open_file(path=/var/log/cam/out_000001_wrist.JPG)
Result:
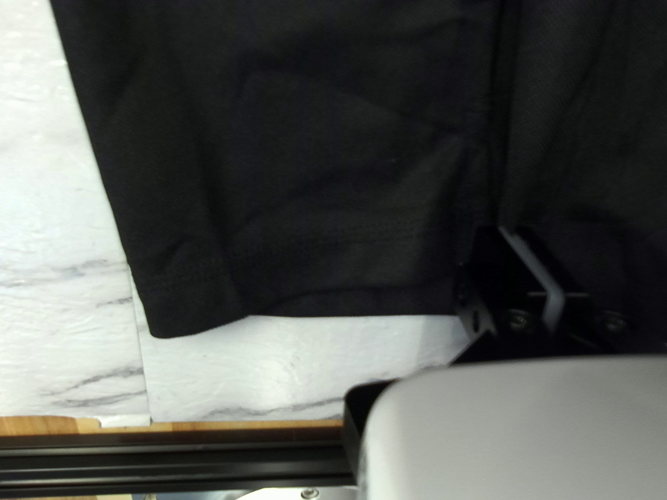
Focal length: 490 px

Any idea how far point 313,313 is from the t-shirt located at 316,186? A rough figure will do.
6 cm
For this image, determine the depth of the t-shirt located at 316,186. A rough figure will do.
17 cm
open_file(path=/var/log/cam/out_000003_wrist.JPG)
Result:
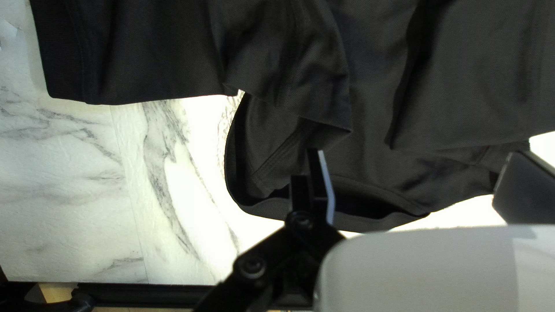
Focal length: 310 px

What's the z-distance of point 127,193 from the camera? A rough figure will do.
30 cm
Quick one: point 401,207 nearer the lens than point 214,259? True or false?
true
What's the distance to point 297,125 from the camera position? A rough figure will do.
24 cm
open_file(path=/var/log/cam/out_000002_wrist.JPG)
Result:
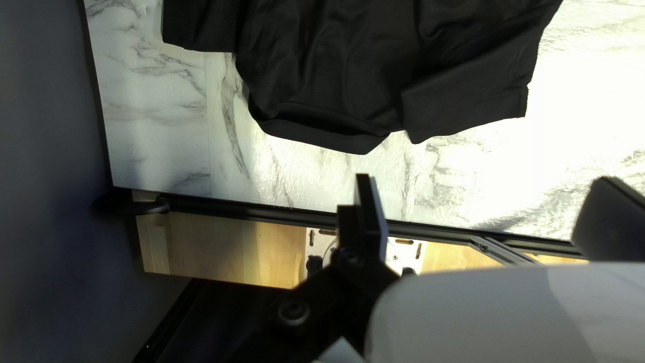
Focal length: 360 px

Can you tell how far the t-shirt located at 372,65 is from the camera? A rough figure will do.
45 cm
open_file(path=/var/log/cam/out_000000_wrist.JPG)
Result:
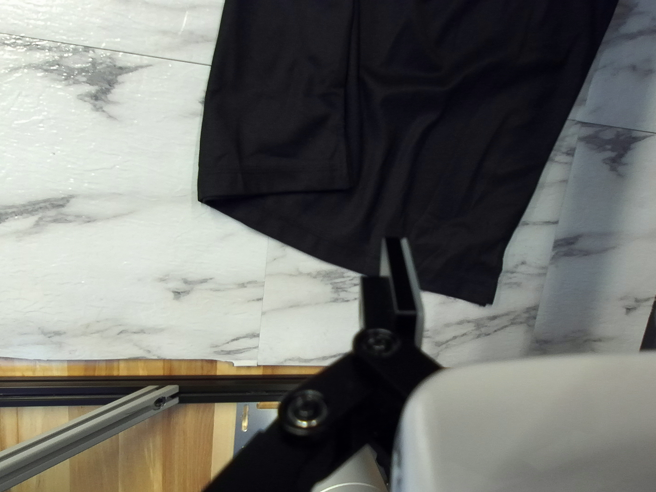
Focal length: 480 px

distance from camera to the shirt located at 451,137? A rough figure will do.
46 cm
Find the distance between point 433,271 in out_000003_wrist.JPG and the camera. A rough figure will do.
7 cm
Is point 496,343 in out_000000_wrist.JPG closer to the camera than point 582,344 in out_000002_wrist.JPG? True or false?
false
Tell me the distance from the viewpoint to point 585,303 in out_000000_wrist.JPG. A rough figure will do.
54 cm
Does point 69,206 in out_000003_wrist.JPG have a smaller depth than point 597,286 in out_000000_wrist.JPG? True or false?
true
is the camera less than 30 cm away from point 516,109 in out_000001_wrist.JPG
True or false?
true
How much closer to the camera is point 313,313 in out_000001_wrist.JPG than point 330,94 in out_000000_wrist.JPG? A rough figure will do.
23 cm
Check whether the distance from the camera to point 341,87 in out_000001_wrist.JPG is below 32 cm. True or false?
true
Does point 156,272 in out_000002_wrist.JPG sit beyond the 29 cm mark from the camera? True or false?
true
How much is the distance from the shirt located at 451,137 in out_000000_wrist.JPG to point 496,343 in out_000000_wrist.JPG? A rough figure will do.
24 cm
